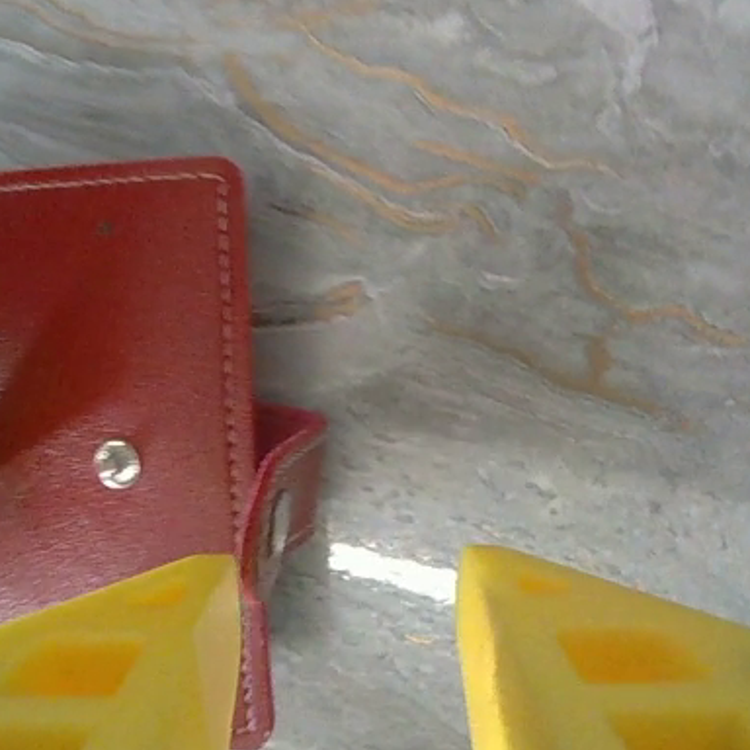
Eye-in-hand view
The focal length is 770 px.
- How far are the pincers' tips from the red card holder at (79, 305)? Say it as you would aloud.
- Seven centimetres
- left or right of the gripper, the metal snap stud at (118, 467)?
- Left
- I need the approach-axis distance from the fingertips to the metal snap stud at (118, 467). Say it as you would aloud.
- Four centimetres
